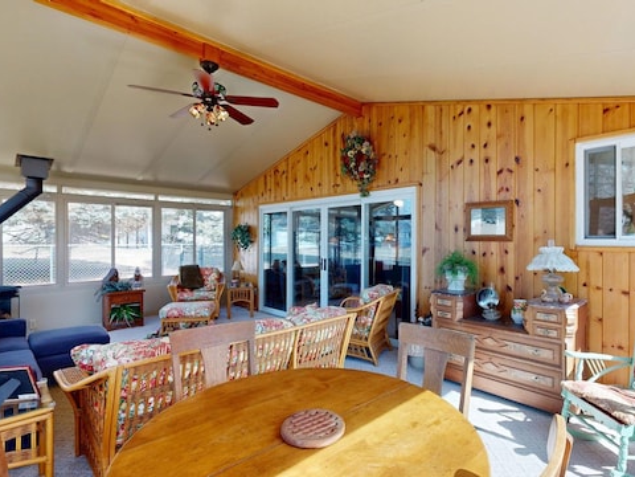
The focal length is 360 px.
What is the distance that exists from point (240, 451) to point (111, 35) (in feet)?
12.2

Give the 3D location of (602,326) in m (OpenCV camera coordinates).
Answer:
(2.49, 0.77, 2.96)

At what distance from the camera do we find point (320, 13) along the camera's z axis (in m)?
2.61

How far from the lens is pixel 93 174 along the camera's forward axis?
6.34 m

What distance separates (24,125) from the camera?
4.70m

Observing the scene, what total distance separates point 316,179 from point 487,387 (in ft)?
13.1

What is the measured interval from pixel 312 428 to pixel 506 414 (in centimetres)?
239

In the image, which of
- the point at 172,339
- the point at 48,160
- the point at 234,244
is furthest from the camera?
the point at 234,244

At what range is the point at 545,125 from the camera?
3.31 meters

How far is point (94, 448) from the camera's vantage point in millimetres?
2285

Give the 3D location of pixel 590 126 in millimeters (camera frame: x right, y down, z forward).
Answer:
(2437, -994, 3027)

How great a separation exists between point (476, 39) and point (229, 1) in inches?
71.2

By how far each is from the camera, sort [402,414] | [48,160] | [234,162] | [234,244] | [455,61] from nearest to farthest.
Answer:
[402,414] < [455,61] < [48,160] < [234,162] < [234,244]

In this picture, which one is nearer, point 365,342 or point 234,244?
point 365,342

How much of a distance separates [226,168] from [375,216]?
10.5 ft

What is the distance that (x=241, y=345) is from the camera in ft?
7.71

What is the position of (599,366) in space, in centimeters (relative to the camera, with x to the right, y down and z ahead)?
(238, 108, 285)

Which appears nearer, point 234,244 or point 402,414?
point 402,414

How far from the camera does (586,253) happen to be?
305 centimetres

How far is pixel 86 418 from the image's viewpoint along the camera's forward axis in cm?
244

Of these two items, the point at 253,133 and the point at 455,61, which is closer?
the point at 455,61

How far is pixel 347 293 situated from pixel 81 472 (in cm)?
374

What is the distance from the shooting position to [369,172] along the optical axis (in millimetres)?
4894
